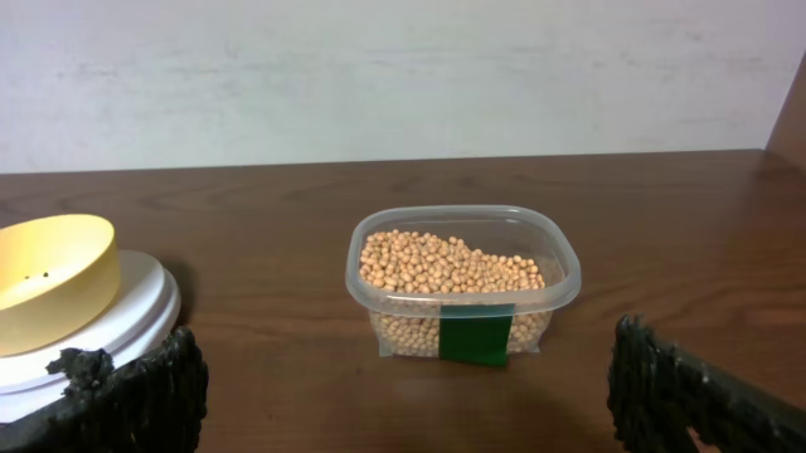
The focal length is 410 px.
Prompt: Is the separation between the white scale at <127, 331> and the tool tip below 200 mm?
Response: No

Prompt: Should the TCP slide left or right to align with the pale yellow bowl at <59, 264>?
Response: Left

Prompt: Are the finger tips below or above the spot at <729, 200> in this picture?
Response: Below

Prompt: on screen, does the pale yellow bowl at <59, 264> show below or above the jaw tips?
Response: Above

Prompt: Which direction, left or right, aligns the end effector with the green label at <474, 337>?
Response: Right

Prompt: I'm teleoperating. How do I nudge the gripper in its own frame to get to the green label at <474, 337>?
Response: 48 mm to the right, 108 mm down, 142 mm forward

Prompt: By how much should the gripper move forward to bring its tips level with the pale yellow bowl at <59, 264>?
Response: Approx. 205 mm

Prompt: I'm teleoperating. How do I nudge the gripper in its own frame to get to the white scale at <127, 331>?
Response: 189 mm to the left, 113 mm down, 152 mm forward

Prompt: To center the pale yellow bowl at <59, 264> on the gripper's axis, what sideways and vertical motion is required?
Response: 271 mm to the left, 92 mm down

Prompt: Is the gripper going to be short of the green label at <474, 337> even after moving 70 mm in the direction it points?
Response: Yes

